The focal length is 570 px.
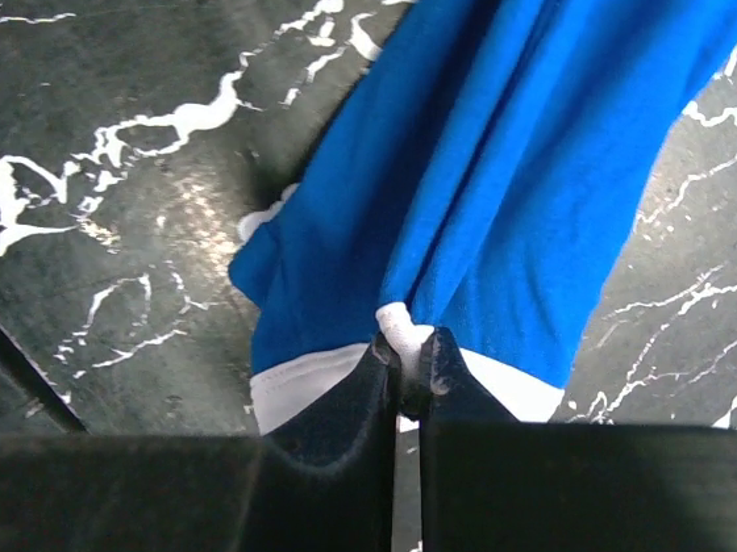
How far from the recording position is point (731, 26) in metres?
0.158

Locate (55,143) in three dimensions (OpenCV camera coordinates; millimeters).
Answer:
(-82, -35, 162)

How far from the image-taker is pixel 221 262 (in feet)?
0.572

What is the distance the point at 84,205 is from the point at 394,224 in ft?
0.277

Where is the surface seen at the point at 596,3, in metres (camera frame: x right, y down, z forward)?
(0.065, -0.078, 0.153)

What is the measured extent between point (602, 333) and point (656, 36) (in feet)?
0.325

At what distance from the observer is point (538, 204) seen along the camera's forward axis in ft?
0.534

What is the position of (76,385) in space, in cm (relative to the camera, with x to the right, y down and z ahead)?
(-8.5, 3.2, 18.0)

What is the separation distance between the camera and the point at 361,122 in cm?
16.3

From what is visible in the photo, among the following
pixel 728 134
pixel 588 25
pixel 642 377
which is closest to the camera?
pixel 588 25

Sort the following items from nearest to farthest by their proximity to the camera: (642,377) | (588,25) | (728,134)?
(588,25) → (728,134) → (642,377)

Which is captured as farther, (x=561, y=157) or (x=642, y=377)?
(x=642, y=377)

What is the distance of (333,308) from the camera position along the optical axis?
163mm

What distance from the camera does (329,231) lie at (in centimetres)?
16.4

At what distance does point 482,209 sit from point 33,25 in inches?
4.84

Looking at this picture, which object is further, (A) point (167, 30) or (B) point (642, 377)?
(B) point (642, 377)

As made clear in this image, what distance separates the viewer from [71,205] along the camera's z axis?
166 millimetres

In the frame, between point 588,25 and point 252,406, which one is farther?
point 252,406

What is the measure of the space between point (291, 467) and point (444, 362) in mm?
73

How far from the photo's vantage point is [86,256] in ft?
0.559

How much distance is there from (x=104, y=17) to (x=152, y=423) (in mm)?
116

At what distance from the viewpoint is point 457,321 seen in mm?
163

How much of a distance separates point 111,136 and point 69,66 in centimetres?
1.9
